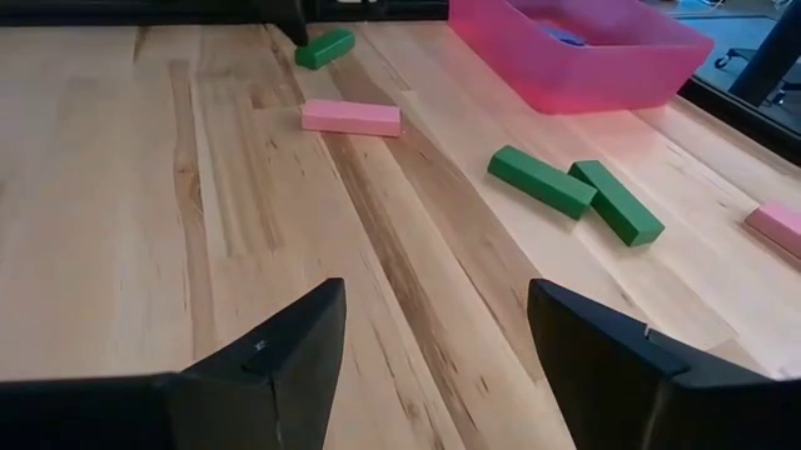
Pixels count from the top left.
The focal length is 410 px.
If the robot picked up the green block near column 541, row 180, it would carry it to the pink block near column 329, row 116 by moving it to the left in the frame.
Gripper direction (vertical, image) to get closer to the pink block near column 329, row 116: up.
